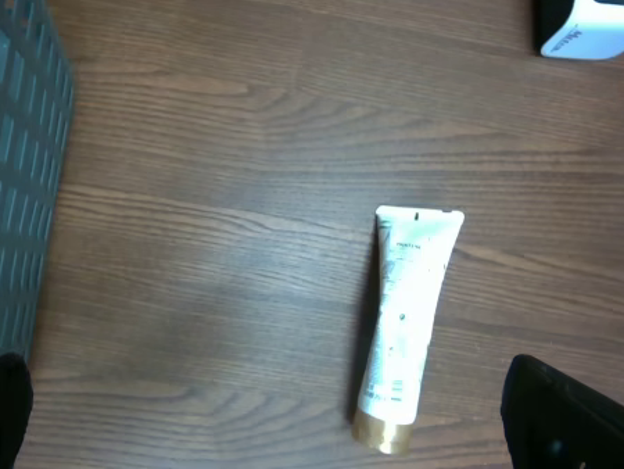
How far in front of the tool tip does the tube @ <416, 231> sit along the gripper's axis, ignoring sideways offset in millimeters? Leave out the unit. 284
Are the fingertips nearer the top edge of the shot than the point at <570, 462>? yes
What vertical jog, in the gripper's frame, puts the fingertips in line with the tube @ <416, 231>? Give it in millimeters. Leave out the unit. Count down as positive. 112
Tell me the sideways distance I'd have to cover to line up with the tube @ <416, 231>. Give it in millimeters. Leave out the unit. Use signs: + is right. 138
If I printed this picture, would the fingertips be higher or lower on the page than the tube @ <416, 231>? lower
